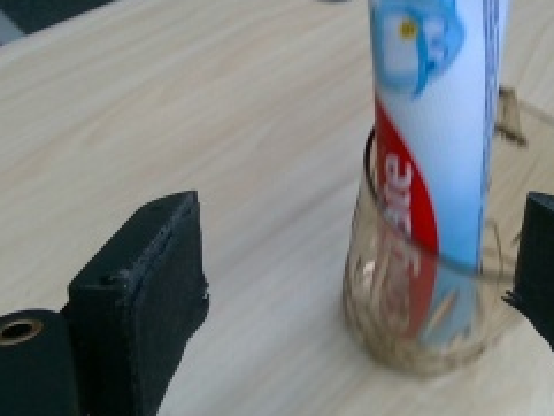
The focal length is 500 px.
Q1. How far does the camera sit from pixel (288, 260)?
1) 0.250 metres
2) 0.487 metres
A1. 1

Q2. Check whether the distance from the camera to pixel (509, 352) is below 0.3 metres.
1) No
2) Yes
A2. 2

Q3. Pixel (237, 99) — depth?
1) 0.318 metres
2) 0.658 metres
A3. 1

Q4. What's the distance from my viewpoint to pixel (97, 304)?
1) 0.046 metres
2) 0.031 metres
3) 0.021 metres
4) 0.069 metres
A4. 4

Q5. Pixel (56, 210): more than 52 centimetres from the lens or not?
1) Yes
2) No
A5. 2

